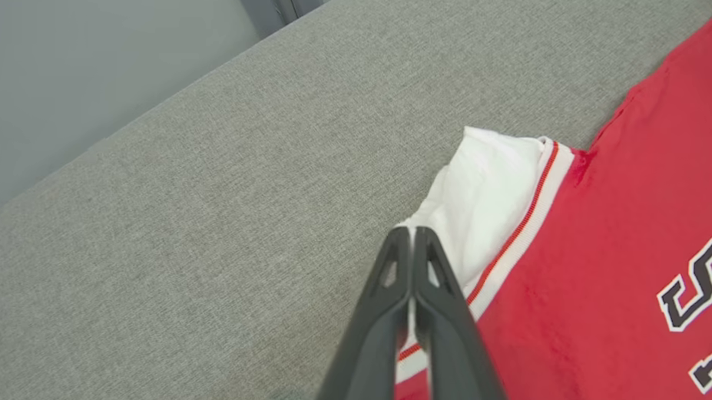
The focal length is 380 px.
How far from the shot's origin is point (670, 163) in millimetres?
195

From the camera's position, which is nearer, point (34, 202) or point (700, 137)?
point (700, 137)

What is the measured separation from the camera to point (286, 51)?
0.929 ft

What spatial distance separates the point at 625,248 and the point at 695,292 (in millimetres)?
43

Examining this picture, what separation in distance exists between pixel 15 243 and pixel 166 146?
0.11 meters

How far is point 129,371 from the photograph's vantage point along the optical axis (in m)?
0.20

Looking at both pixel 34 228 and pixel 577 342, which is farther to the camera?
pixel 34 228

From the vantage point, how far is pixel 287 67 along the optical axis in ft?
0.90

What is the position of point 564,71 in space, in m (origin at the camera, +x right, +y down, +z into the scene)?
(0.134, -0.083, 0.231)

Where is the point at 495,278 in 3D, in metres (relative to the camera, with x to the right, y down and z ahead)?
(0.072, 0.040, 0.186)

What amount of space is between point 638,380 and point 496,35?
0.22 metres

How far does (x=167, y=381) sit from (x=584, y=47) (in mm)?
318

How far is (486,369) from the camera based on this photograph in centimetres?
6.3

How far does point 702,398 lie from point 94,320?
1.063ft

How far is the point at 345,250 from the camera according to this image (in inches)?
8.22

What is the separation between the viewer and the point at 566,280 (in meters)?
0.18

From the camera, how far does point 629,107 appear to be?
0.664ft

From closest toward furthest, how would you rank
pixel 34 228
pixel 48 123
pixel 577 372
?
pixel 577 372 < pixel 34 228 < pixel 48 123

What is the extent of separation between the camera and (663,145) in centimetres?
19.8

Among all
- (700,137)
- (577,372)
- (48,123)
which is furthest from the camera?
(48,123)

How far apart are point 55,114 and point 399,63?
0.49 m

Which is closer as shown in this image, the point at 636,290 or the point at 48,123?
the point at 636,290

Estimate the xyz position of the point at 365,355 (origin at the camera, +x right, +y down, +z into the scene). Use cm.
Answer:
(0.2, 2.8, 6.7)
